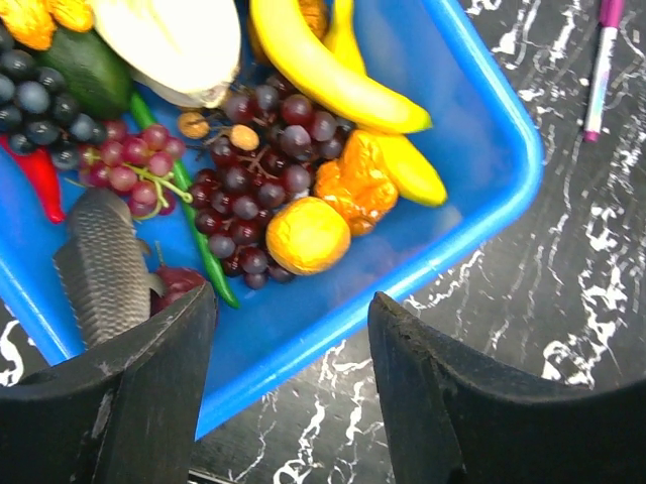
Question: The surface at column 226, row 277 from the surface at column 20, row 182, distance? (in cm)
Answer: approx 15.6 cm

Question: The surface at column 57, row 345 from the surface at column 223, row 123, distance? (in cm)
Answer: approx 19.8 cm

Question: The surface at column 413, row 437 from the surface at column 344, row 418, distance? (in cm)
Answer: approx 31.3 cm

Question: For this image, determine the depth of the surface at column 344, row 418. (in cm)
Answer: It's roughly 38.6 cm from the lens.

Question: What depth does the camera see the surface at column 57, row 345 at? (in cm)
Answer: Roughly 22.5 cm from the viewpoint.

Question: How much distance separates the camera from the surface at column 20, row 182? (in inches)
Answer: Approximately 10.5 in.

